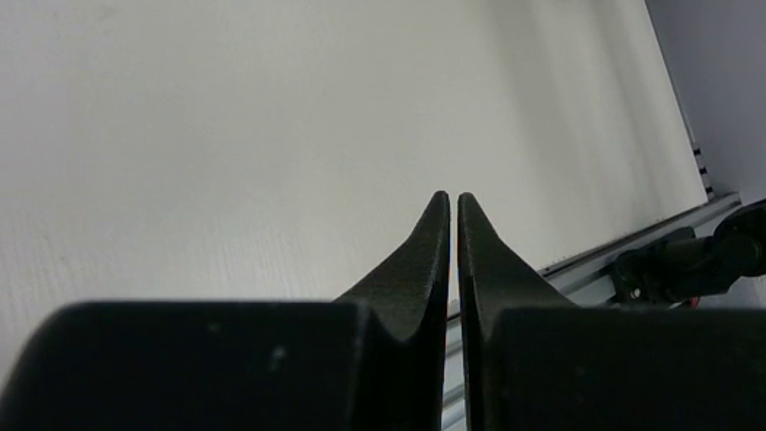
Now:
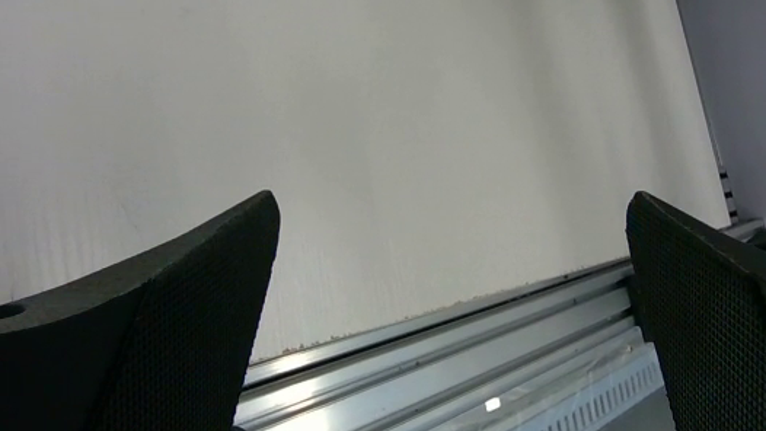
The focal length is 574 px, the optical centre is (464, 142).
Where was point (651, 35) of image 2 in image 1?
[614, 20]
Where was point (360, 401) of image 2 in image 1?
hidden
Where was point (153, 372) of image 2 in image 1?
on the gripper
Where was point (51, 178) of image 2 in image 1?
out of view
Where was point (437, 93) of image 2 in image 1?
[391, 88]
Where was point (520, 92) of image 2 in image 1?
[481, 83]
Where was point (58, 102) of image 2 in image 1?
out of view
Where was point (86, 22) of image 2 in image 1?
out of view
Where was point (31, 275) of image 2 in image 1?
out of view
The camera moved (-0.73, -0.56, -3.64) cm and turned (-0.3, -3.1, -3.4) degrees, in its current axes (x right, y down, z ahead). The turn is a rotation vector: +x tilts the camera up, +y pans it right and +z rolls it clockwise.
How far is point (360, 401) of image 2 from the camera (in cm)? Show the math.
In image 1: hidden, so can't triangulate
Estimated depth ≈ 37.2 cm
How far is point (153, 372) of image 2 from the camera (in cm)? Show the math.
In image 1: it moves with the camera, so can't triangulate
Estimated depth ≈ 8.8 cm
